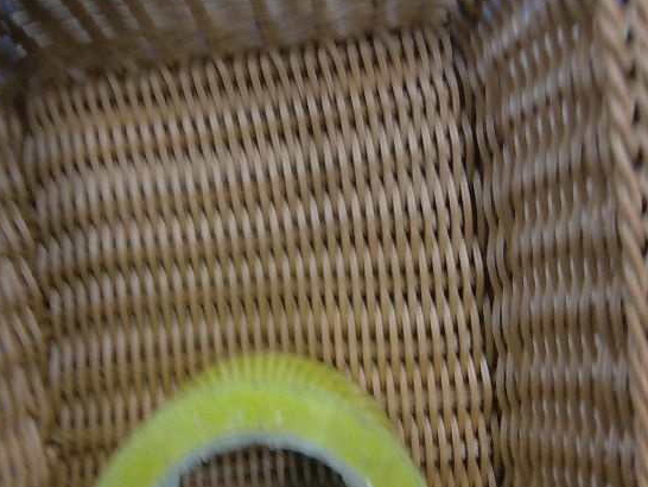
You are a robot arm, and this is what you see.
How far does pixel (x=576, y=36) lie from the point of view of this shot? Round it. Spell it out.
seventeen centimetres
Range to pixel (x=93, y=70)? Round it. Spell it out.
twenty-one centimetres
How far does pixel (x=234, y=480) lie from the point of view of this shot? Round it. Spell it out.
twenty centimetres
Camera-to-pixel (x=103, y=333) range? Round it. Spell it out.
twenty-one centimetres
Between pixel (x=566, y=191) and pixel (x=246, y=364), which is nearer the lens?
pixel (x=566, y=191)
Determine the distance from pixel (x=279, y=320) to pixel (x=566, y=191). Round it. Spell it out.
eleven centimetres
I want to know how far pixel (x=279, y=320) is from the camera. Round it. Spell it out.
twenty-one centimetres
